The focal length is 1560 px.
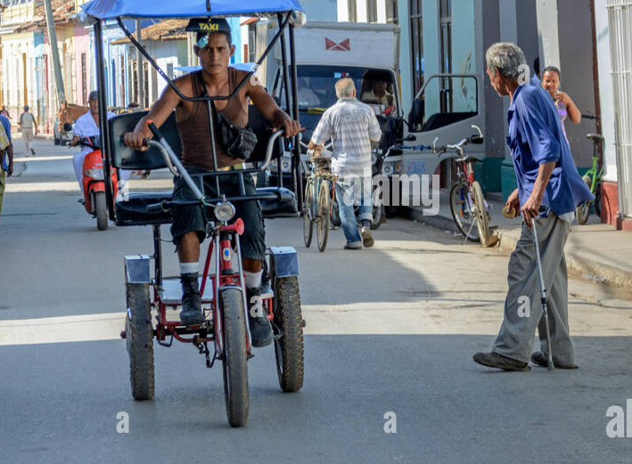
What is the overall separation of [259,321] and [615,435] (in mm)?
1941

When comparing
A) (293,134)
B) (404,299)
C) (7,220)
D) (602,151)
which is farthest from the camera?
(7,220)

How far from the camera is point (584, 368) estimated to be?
9.10 meters

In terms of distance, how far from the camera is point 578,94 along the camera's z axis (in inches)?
744

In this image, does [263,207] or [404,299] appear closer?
[263,207]

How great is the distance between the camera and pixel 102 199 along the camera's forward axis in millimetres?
19715

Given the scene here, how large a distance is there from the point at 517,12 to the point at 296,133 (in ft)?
44.0

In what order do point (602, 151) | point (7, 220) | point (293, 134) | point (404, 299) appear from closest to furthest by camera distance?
1. point (293, 134)
2. point (404, 299)
3. point (602, 151)
4. point (7, 220)

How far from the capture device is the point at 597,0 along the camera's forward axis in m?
17.4

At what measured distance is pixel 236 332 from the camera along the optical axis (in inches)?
290

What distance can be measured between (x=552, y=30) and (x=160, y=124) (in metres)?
11.7

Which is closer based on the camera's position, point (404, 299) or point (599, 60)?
point (404, 299)

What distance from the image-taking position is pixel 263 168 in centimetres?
800

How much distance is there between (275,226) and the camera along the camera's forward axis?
19970 mm

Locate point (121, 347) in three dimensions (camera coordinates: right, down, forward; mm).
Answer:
(-1255, 750, 10173)

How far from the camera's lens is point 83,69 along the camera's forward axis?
73.7 meters

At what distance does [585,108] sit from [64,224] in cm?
716

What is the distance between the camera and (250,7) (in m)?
9.01

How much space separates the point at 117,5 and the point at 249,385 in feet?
7.60

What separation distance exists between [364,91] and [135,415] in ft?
47.7

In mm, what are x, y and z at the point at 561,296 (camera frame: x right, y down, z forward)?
(1432, 375, 9074)

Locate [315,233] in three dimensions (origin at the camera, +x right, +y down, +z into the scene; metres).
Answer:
(-0.01, 0.02, 17.00)

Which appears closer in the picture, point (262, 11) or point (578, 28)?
point (262, 11)
